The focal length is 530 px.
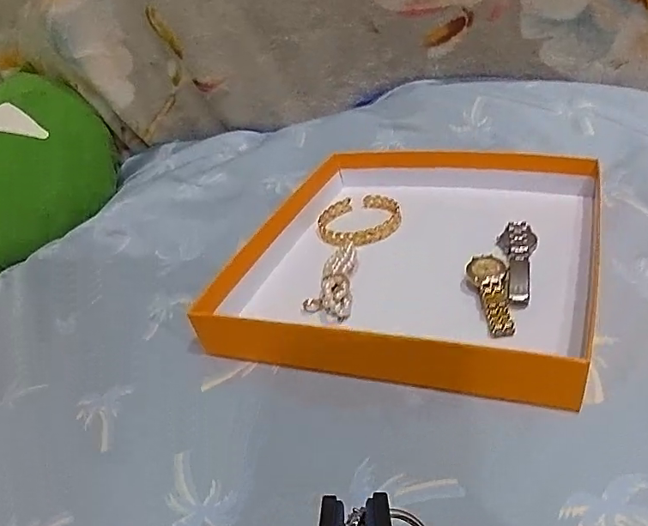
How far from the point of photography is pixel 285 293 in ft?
1.091

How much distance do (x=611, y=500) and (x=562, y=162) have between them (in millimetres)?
251

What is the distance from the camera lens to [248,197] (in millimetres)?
453

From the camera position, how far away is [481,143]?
406 mm

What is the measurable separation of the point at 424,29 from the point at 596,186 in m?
0.238

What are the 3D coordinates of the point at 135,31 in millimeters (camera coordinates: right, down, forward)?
(-207, -267, 529)

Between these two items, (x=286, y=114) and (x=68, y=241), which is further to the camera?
(x=286, y=114)

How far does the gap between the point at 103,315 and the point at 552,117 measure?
0.380m

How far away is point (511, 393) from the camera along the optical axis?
215mm

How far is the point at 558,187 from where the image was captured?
0.356 meters

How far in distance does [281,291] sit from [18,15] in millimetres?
558

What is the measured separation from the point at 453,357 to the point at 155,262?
0.279 m

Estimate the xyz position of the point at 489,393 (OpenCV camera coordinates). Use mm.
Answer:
(73, 56, 221)

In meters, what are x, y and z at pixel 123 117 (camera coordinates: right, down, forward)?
(-0.244, -0.189, 0.610)

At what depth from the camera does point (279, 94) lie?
0.553 meters

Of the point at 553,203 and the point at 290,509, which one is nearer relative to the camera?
the point at 290,509

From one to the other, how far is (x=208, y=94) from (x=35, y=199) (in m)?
0.223

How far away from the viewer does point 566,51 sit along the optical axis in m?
0.431

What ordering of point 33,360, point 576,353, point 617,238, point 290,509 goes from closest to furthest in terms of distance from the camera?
point 290,509
point 576,353
point 617,238
point 33,360

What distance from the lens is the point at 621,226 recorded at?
311 millimetres

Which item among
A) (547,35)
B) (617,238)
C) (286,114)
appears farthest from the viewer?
(286,114)

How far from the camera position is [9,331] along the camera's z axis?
39.2 cm

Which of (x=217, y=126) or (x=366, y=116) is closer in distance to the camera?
(x=366, y=116)
